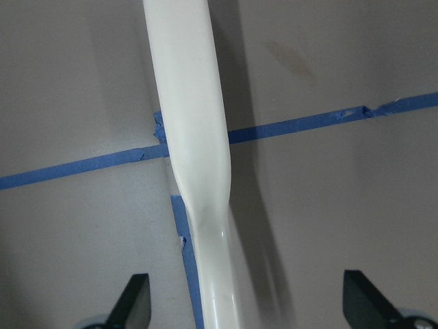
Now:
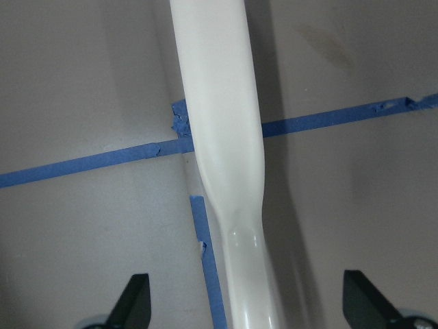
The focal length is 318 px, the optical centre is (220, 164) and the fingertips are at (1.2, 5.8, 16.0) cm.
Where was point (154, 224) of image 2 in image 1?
[139, 221]
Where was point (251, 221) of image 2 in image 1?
[218, 217]
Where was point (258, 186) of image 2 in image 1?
[224, 186]
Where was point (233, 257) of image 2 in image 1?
[201, 249]
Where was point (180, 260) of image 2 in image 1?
[162, 253]
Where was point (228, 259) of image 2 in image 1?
[198, 251]
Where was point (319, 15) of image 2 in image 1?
[285, 33]
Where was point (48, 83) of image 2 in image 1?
[43, 95]
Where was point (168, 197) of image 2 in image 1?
[151, 197]
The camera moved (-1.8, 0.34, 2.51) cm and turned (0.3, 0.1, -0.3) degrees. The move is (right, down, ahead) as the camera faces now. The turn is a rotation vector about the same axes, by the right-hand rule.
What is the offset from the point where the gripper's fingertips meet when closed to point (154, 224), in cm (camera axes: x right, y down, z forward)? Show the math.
In image 1: (139, 221)
Lens distortion: small
With the camera's turn undone = (139, 221) rotated by (-0.3, -0.1, 0.3) degrees = (138, 222)
Disparity in x = 138 - 154 = -16 px
Pixels from centre = 138 - 220 = -82 px
Depth = (focal length · move right - pixels from centre · move ahead) / disparity = (318 · (-1.8) - (-82) · 2.51) / (-16) = (-572.4 - (-205.82)) / (-16) = -366.58 / (-16) = 22.9 cm
Right of the camera = (x - centre x) · depth / focal length = (154 - 220) · 22.9 / 318 = -4.8 cm
Down from the camera = (y - centre y) · depth / focal length = (224 - 164) · 22.9 / 318 = 4.3 cm
Offset = (right, down, depth) - fingertips = (-4.8, 4.3, 22.9) - (1.2, 5.8, 16.0) = (-6.0, -1.5, 6.9) cm
Is that point where the fingertips would close? no
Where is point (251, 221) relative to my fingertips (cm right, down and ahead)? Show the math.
In image 1: (218, 217)
Lens distortion: small
With the camera's turn undone = (218, 217) rotated by (-0.3, -0.1, 0.3) degrees = (217, 219)
Disparity in x = 217 - 251 = -34 px
Pixels from centre = 217 - 220 = -3 px
Depth = (focal length · move right - pixels from centre · move ahead) / disparity = (318 · (-1.8) - (-3) · 2.51) / (-34) = (-572.4 - (-7.53)) / (-34) = -564.87 / (-34) = 16.6 cm
Right of the camera = (x - centre x) · depth / focal length = (251 - 220) · 16.6 / 318 = 1.6 cm
Down from the camera = (y - centre y) · depth / focal length = (221 - 164) · 16.6 / 318 = 3.0 cm
Offset = (right, down, depth) - fingertips = (1.6, 3.0, 16.6) - (1.2, 5.8, 16.0) = (0.4, -2.8, 0.6) cm
Is that point where the fingertips would close? no
